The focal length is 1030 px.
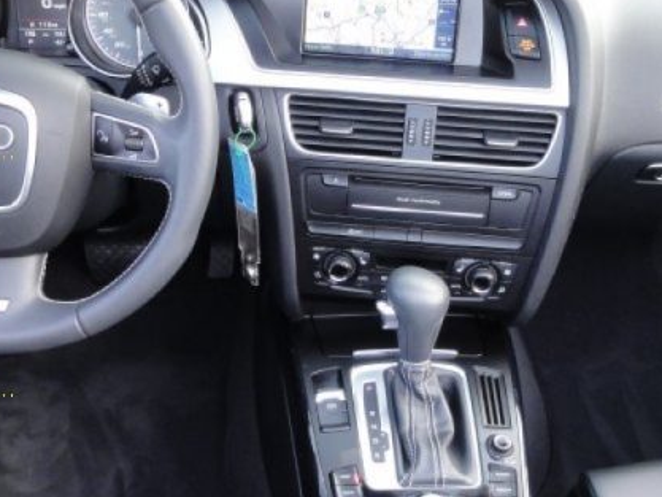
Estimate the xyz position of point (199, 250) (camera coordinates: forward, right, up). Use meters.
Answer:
(2.10, -0.27, 0.00)

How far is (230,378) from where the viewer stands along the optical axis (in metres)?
2.22

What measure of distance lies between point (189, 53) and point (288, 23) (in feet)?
1.10

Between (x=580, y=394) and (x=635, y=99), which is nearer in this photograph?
(x=635, y=99)

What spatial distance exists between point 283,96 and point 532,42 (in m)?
0.36

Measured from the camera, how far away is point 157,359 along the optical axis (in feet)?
7.45

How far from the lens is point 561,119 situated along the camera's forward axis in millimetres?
1479

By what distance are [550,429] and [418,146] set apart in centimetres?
90

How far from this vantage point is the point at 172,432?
2.14 m

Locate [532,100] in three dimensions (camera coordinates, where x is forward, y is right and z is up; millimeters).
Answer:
(1464, 282, 206)

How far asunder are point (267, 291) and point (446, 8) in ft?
2.23

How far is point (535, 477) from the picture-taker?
79.7 inches

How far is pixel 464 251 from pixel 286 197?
0.29 meters

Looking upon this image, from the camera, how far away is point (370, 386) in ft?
5.28

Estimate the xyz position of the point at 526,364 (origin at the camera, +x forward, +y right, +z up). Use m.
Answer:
(2.16, 0.41, -0.24)

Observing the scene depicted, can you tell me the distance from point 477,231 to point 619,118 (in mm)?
281

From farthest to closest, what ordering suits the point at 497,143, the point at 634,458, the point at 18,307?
the point at 634,458 > the point at 497,143 > the point at 18,307

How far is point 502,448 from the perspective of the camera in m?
1.55

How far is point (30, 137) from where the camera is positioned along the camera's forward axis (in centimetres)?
119

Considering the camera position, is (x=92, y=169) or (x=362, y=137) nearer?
(x=92, y=169)

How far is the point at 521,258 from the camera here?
164 centimetres

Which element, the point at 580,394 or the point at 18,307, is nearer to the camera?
the point at 18,307

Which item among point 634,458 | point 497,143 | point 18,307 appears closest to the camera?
point 18,307
